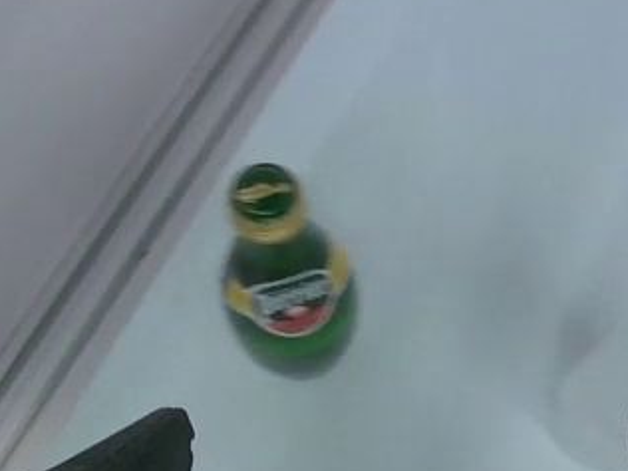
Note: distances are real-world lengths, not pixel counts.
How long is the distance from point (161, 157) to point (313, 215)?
112 mm

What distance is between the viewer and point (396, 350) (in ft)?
1.479

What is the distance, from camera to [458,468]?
0.422 m

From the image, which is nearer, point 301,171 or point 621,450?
point 621,450

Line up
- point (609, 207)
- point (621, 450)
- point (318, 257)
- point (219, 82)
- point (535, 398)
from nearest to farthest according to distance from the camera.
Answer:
point (318, 257)
point (621, 450)
point (535, 398)
point (609, 207)
point (219, 82)

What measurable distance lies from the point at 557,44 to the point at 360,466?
0.312 m

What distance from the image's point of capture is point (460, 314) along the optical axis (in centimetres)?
45.7

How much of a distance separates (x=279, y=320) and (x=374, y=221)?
0.153m

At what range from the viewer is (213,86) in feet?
1.772

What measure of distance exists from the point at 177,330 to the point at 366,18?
244 mm

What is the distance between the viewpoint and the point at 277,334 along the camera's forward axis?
0.356 m

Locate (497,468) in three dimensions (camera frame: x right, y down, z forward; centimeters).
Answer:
(10.4, 13.1, 42.0)

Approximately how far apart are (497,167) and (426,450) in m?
0.186

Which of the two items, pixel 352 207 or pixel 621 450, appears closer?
pixel 621 450

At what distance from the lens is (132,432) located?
0.129 m

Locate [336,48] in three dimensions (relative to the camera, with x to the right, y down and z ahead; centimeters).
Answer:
(1.7, -12.2, 53.3)

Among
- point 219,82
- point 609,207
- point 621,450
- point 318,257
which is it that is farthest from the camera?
point 219,82

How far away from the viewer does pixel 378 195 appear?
489 millimetres

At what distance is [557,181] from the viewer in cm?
48.8

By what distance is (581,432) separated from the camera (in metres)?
0.385

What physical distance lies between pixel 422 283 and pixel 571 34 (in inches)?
8.28

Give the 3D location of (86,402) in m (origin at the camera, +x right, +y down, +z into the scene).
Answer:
(-0.127, 0.095, 0.449)
